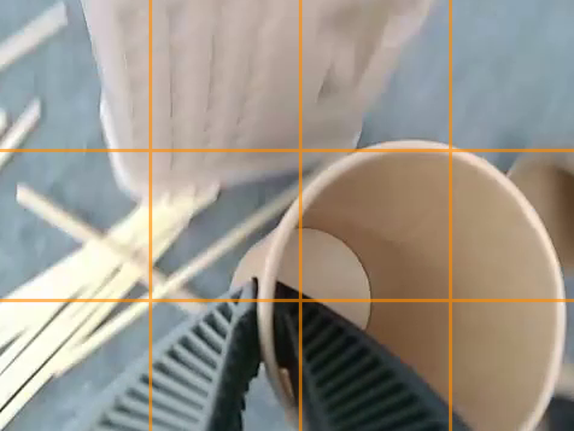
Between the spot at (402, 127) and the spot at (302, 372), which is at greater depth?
the spot at (402, 127)
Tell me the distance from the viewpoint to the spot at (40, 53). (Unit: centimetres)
31.0 centimeters
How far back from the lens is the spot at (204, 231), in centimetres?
28.7 centimeters
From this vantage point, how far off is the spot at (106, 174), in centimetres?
29.3 centimeters
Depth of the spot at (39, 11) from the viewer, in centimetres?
31.8 centimeters
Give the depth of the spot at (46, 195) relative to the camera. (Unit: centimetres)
28.7 centimeters
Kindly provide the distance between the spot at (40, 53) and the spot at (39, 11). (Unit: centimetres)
2.7 centimeters
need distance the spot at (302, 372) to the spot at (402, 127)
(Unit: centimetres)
23.2 centimeters
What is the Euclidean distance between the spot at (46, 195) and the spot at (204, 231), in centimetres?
8.1 centimeters
